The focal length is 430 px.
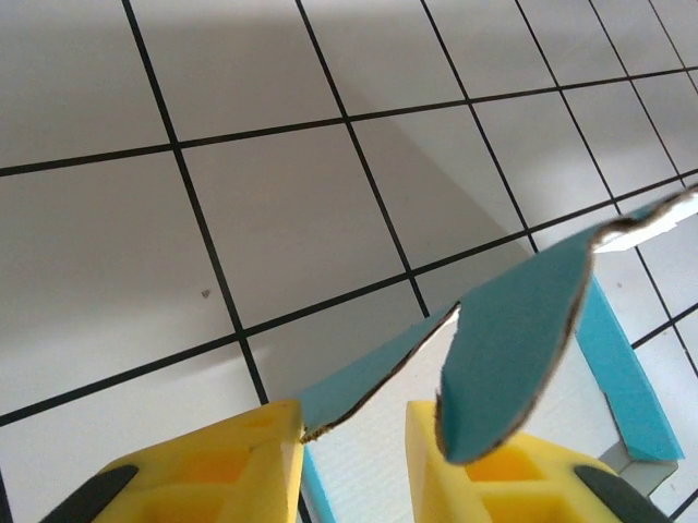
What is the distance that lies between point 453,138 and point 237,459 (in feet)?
0.857

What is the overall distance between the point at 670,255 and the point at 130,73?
1.305ft

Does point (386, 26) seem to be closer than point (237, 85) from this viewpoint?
No

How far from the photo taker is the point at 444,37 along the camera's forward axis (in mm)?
310

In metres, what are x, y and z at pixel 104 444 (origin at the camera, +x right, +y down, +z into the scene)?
(-0.097, 0.072, 0.171)

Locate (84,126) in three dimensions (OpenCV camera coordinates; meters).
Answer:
(-0.123, -0.064, 0.201)

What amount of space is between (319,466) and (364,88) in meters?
0.217

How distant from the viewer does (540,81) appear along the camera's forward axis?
338mm

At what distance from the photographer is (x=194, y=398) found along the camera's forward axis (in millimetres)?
188

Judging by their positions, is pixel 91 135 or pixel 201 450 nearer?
pixel 201 450

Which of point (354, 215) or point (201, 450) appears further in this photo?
point (354, 215)

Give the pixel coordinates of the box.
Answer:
[512,337]

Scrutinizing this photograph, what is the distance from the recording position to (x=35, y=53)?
20.1cm

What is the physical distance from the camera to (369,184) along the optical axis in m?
0.251

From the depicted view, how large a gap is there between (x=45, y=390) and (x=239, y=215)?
0.362 feet

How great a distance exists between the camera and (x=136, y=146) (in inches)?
8.16

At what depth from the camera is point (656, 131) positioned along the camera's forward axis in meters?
0.383

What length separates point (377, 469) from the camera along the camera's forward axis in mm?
208
